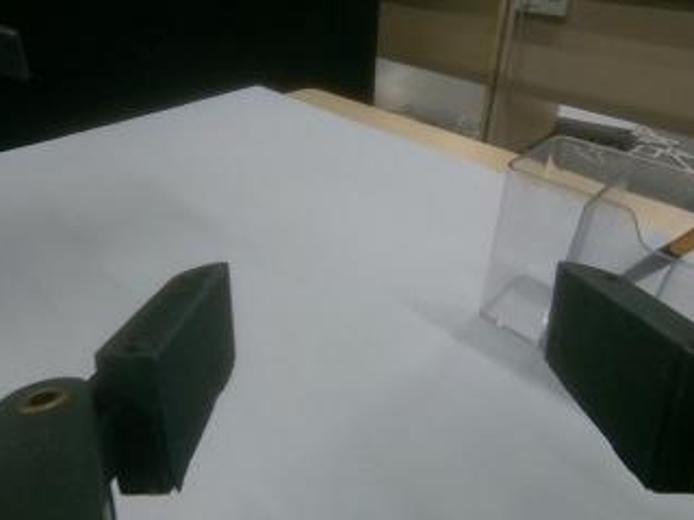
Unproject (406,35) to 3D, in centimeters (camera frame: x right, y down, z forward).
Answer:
(24.6, -92.4, 193.5)

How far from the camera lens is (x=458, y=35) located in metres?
1.765

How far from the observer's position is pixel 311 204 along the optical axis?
1.334ft

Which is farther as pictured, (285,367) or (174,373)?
(285,367)

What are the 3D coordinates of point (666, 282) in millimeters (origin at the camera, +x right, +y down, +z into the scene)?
(139, 10, 203)

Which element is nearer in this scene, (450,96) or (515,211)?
(515,211)

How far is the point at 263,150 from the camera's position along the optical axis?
495mm

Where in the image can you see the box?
(649, 250)

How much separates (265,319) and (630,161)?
0.731 ft

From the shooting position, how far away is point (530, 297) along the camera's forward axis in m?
0.263

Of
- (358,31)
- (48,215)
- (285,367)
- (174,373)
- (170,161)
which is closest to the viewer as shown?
(174,373)

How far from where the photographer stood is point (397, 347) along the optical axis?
275 millimetres

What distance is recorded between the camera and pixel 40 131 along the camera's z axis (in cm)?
85.4

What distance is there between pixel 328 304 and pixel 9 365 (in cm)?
18.6

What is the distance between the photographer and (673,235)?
24.4cm

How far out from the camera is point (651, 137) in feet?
7.122

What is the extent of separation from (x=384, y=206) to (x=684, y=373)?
1.128ft

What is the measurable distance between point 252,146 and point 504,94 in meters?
1.519
